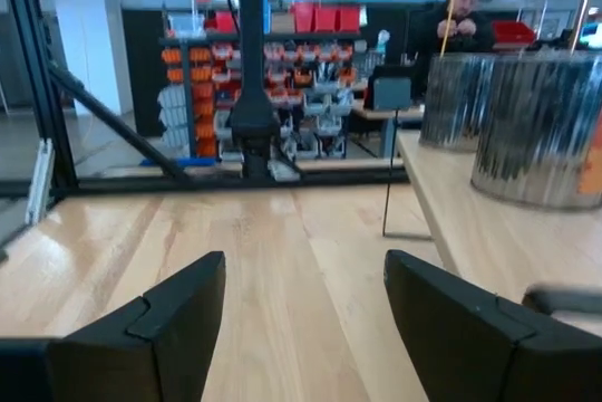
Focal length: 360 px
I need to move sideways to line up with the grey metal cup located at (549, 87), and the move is 149 mm to the right.
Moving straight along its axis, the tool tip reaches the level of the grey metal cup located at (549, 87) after 117 mm.
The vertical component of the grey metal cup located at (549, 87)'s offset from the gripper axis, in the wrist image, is 45 mm up.
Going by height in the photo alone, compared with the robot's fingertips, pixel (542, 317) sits lower.
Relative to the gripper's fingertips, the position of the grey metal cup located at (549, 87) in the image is higher.
